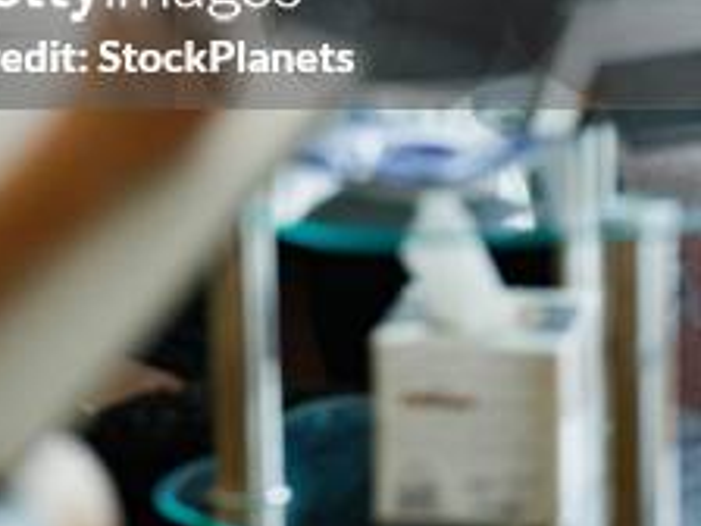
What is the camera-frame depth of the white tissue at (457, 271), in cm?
214.0
